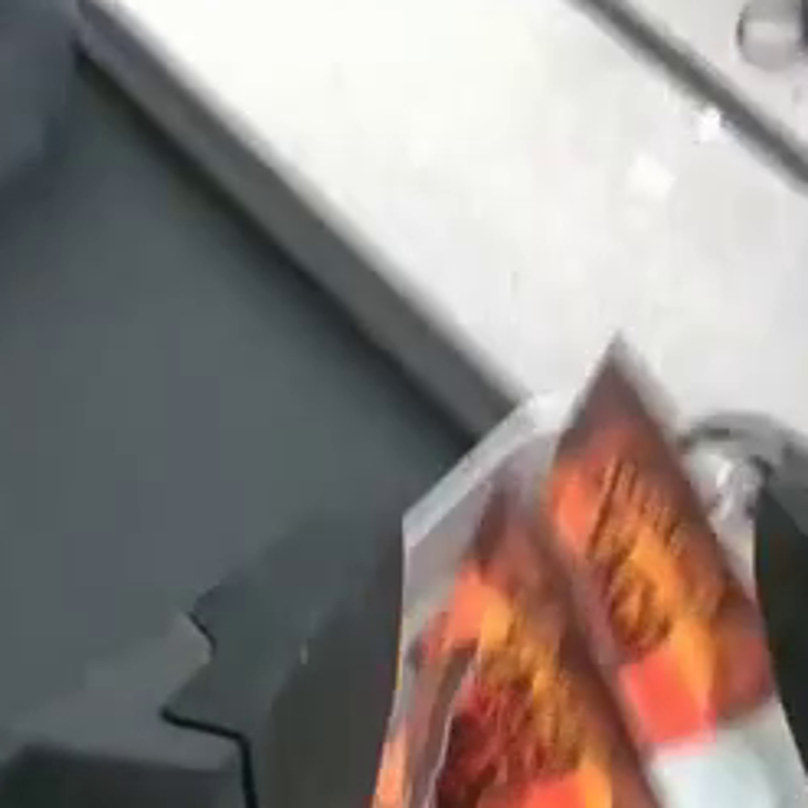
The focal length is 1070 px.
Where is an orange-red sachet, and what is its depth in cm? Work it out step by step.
Location: (623, 498)
Opposite edges: (584, 396), (718, 723)
Size in the image = √((718 - 584)² + (723 - 396)²) = 353 px
Real size ≈ 8.0 cm
Distance from the camera = focal length × real size / size in the image = 1070 × 8.0 / 353 = 24.2 cm
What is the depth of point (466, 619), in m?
0.247
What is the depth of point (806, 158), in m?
1.720
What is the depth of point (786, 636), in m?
0.097
